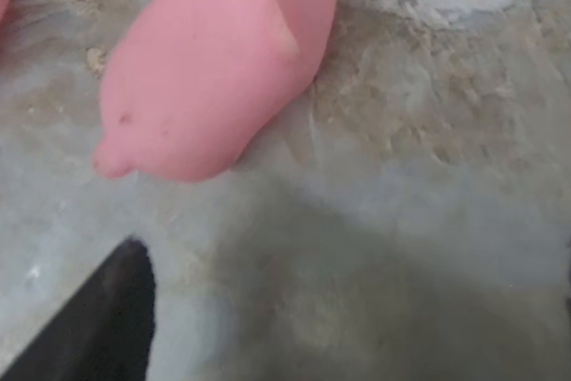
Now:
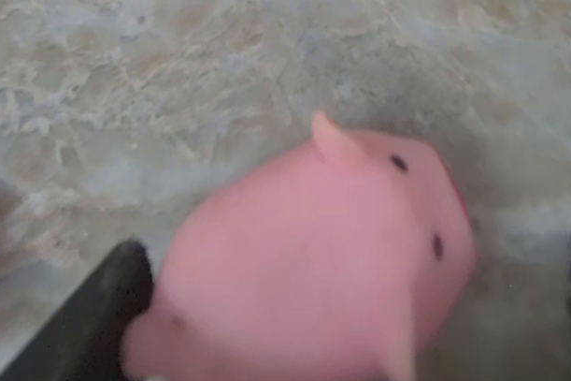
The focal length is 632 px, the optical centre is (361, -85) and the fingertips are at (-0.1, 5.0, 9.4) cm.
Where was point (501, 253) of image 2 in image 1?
[432, 21]
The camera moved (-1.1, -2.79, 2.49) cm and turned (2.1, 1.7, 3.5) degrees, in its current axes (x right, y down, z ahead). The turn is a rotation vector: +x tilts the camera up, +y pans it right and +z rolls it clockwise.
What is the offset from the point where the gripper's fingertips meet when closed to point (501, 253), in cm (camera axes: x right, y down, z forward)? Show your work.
In image 1: (432, 21)
Lens distortion: small
Corrected for the turn = (432, 21) rotated by (-2.1, -1.7, -3.5) degrees = (421, 41)
Shift in y = 41 - 253 = -212 px
Pixels from centre = 41 - (-85) = 126 px
Depth = (focal length * move down - pixels from centre * move ahead) / shift = (632 * (-2.79) - 126 * 2.49) / (-212) = (-1763.28 - 313.74) / (-212) = -2077.02 / (-212) = 9.8 cm
Right of the camera ~ 2.2 cm
Down from the camera ~ 4.9 cm
From the fingertips = (right, down, depth) - fingertips = (2.2, 4.9, 9.8) - (-0.1, 5.0, 9.4) = (2.3, -0.1, 0.4) cm
Between the fingers? maybe
